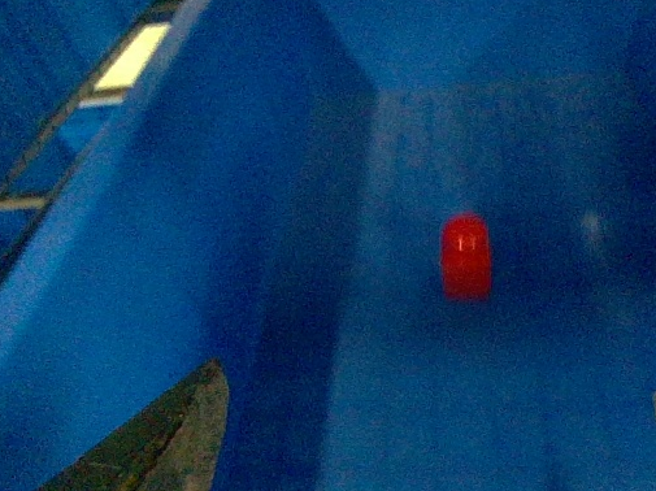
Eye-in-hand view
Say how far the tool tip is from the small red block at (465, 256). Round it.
22 centimetres from the fingertips.
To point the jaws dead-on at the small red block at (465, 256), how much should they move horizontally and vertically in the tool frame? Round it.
Shift 3 centimetres right and 8 centimetres down.
